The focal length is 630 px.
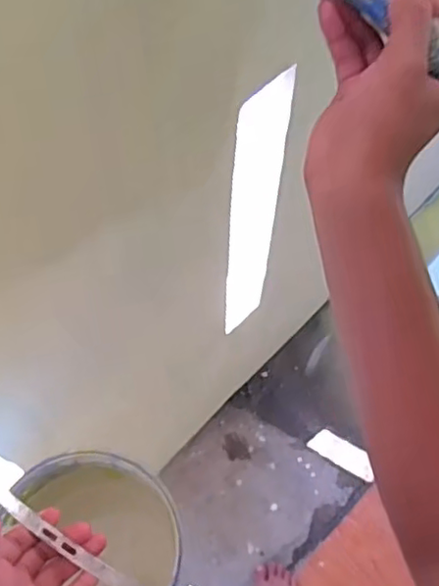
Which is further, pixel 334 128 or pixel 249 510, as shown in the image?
pixel 249 510

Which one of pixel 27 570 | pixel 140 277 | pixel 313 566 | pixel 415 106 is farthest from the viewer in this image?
pixel 313 566

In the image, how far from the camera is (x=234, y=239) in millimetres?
1092

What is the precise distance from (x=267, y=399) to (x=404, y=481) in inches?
45.60

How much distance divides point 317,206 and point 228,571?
4.017 feet

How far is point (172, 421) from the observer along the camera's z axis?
146.1 cm

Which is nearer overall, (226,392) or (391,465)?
(391,465)

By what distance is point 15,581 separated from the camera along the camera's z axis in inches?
16.75

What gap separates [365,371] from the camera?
416mm

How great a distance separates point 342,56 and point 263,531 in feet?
4.125

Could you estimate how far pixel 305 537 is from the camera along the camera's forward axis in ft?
4.714

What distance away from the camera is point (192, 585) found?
4.613 feet

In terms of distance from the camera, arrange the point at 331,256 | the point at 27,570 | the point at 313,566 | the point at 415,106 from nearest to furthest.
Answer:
the point at 415,106
the point at 331,256
the point at 27,570
the point at 313,566

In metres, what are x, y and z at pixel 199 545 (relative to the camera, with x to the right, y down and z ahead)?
(-0.047, 0.589, 1.442)

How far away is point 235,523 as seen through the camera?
57.39 inches

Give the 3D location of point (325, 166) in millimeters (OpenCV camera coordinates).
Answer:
(64, -76, 391)

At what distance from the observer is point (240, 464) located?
151.2 centimetres

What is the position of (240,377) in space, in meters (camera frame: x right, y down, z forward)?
(0.052, 0.211, 1.558)

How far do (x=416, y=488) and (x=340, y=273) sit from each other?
0.149m

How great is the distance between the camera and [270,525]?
4.793ft

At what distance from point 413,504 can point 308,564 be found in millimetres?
1111

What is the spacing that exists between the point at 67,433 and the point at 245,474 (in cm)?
79.9
